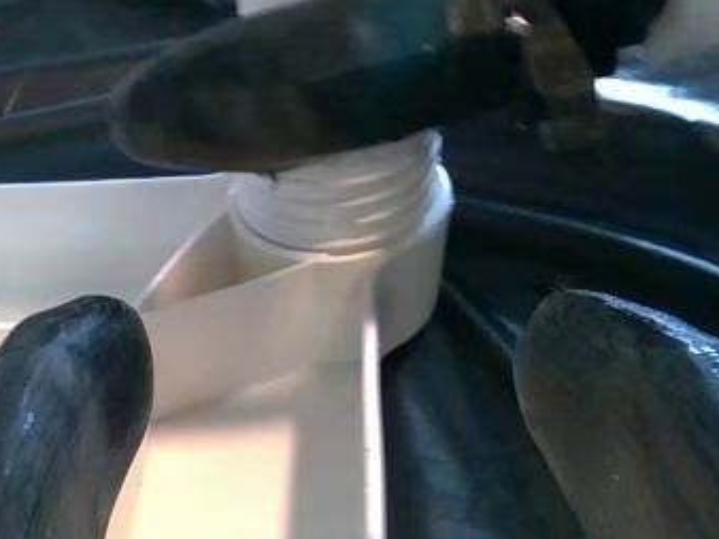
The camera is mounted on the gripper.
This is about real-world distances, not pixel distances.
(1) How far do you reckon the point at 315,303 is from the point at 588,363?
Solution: Roughly 101 mm.
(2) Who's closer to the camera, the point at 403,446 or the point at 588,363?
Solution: The closer one is the point at 588,363.
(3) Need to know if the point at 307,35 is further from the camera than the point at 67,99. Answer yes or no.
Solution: no
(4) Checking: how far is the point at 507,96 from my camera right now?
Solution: Roughly 153 mm from the viewpoint.
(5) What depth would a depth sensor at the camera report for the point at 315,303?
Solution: Estimated at 187 mm.
